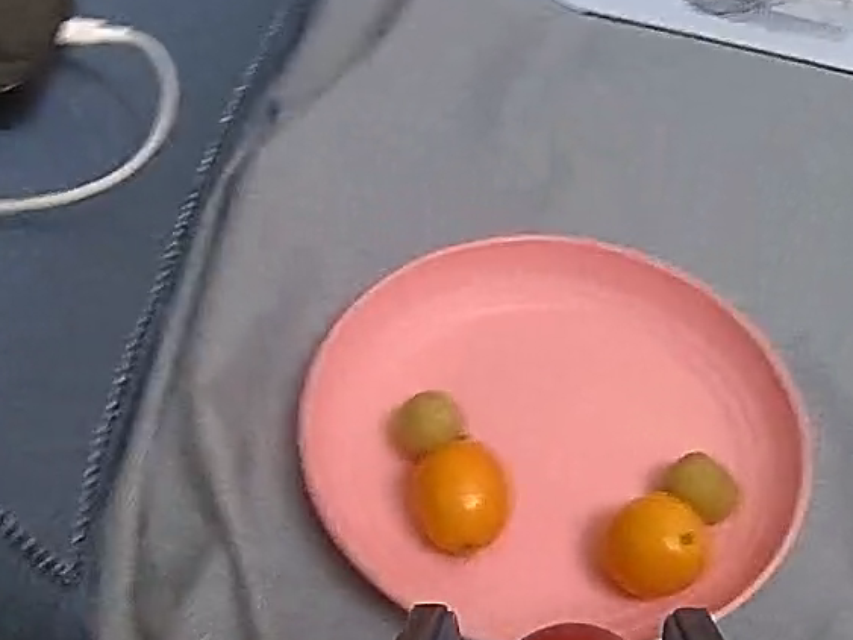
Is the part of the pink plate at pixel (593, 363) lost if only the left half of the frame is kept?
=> Yes.
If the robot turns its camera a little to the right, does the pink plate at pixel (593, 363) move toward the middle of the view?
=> Yes.
